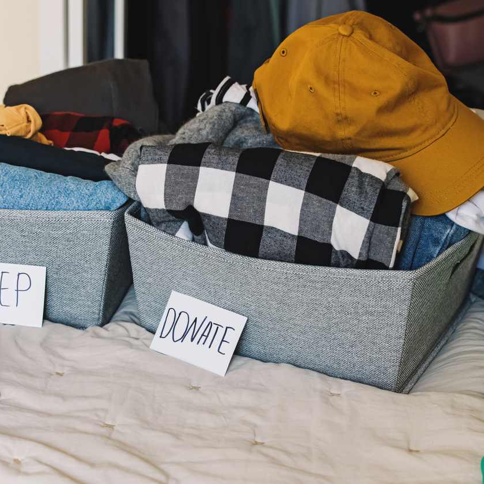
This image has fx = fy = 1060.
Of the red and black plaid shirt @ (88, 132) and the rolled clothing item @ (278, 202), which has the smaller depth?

the rolled clothing item

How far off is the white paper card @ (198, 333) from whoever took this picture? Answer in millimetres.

1288 mm, roughly.

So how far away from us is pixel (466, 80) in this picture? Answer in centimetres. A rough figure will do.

The camera is 165 cm from pixel (466, 80).

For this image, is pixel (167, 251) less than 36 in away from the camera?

no

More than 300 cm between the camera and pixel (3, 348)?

no

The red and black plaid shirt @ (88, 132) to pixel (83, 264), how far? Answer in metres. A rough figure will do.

Close to 0.28 m.

